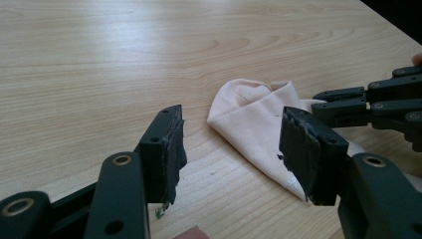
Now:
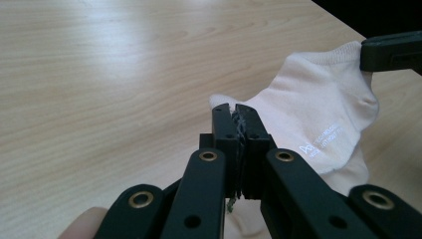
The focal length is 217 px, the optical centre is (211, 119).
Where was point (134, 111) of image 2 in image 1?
[201, 152]
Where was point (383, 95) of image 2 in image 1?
out of view
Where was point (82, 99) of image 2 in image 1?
[132, 131]
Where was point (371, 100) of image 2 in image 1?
out of view
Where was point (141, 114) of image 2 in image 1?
[210, 157]
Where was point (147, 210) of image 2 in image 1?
on the gripper
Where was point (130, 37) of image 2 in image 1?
[185, 43]
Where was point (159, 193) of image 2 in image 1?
on the gripper
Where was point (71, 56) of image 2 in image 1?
[115, 66]
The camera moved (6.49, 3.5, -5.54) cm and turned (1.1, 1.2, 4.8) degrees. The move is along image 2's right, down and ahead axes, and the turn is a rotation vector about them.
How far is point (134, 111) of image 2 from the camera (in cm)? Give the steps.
Match in image 1: (201, 152)
Lens distortion: small
With the camera's turn undone = (201, 152) rotated by (-1.1, -1.2, -4.8) degrees = (199, 157)
Disparity in x = 199 − 134 = 65 px
Pixels from centre = 199 − 211 = -12 px
Depth = (focal length × move right − pixels from centre × move ahead) ÷ disparity = (217 × 6.49 − (-12) × (-5.54)) ÷ 65 = (1408.33 − 66.48) ÷ 65 = 1341.85 ÷ 65 = 20.6 cm
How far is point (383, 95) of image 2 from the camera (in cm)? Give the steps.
Match in image 1: out of view, so can't triangulate
Estimated depth ≈ 32.9 cm
